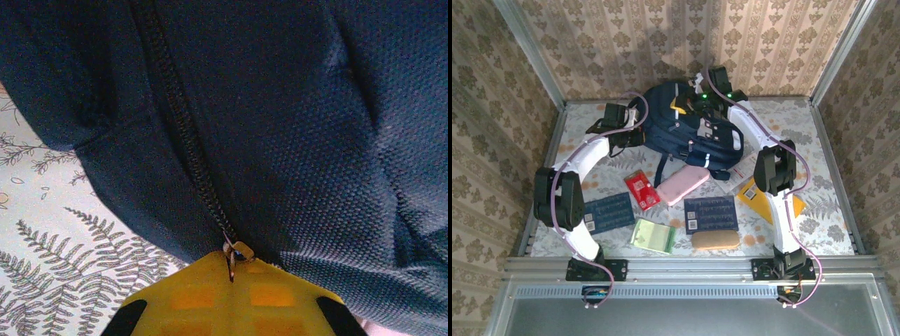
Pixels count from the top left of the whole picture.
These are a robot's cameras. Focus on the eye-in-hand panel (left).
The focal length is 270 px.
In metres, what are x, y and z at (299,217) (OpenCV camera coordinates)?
(0.021, 0.014, 0.077)

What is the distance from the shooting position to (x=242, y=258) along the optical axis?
0.09m

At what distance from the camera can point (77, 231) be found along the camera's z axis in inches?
7.54

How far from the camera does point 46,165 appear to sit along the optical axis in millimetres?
193

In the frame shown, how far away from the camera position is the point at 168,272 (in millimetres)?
204

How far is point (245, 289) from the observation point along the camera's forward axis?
68mm

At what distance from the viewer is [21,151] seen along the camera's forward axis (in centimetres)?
19.0

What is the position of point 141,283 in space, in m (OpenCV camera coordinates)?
(-0.062, 0.084, 0.198)

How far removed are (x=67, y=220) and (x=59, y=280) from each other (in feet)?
0.13

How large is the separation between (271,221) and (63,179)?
172 millimetres

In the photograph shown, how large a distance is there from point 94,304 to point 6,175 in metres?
0.11

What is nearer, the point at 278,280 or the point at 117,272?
the point at 278,280

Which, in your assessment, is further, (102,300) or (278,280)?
(102,300)

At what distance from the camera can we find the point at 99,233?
7.69 inches

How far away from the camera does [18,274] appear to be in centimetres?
17.8

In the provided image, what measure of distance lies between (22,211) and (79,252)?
47 millimetres

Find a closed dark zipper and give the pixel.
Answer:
(178,119)
